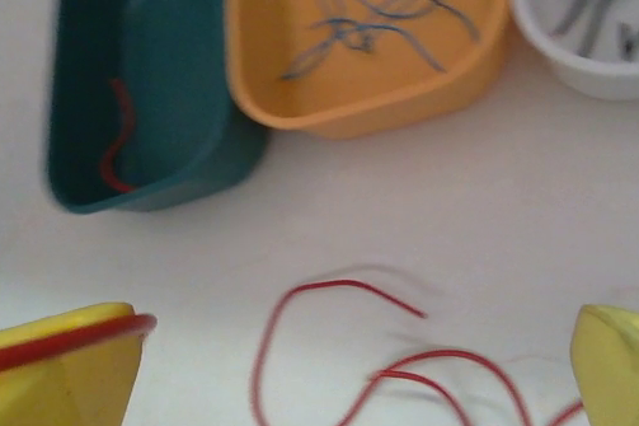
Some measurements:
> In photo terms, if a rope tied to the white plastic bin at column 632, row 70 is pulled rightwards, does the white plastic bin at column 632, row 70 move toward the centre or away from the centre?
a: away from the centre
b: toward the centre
a: away from the centre
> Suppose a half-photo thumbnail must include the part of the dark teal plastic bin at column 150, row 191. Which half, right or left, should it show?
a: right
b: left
b: left
